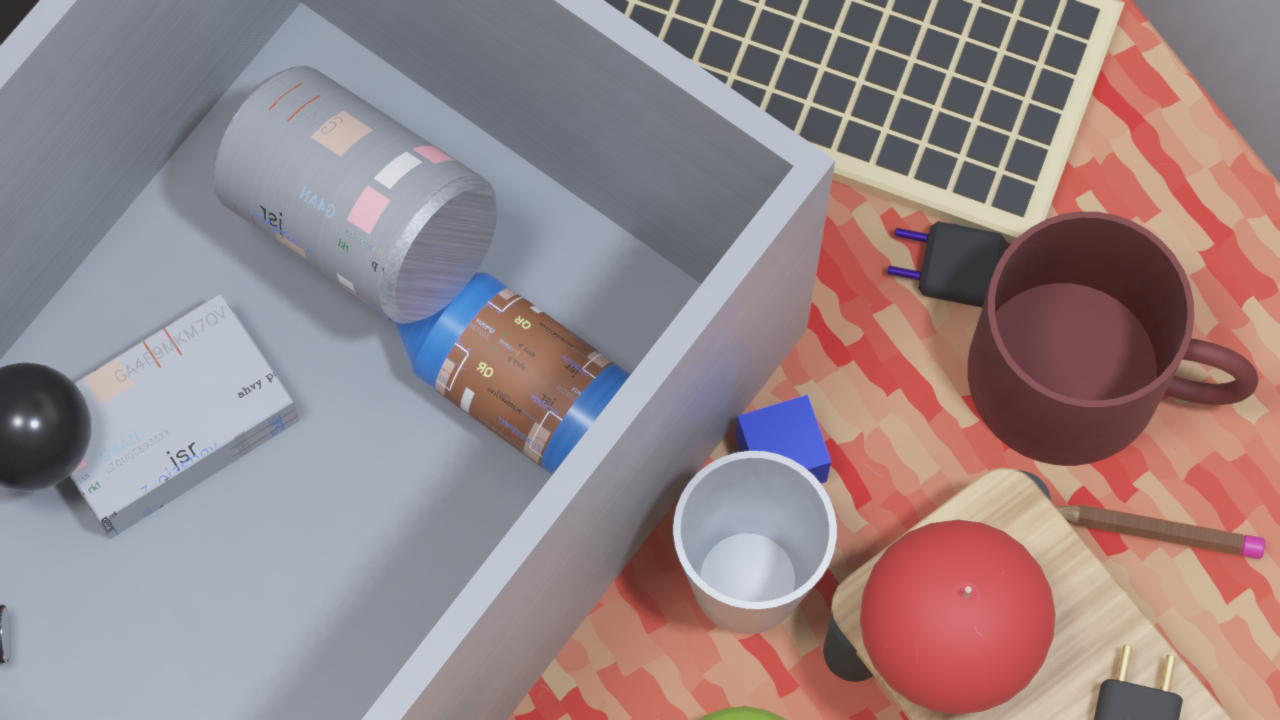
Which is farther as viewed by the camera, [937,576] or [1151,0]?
[1151,0]

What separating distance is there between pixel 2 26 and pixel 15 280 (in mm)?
344

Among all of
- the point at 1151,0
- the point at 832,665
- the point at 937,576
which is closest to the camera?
the point at 937,576

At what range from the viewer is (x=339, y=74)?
1.626m

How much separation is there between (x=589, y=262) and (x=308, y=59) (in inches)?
6.59

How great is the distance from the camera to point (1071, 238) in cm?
153.6

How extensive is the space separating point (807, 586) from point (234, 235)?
33.3 centimetres

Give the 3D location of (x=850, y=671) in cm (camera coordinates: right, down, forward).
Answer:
(9.3, 13.8, 152.4)

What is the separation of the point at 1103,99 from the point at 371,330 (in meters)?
0.362

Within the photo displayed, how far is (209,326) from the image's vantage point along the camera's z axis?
155.5 centimetres

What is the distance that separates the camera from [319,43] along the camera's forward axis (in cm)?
163.1

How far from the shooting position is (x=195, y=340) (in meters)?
1.553

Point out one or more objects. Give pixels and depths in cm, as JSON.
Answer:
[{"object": "box", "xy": [176, 414], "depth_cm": 154.2}, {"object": "plug", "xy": [954, 262], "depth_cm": 158.7}]

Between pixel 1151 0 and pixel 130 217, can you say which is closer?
pixel 130 217

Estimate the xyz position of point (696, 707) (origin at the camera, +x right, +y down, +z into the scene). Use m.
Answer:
(0.025, 0.155, 1.539)

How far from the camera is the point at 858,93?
161.3cm

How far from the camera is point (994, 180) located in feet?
5.250

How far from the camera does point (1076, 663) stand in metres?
1.481
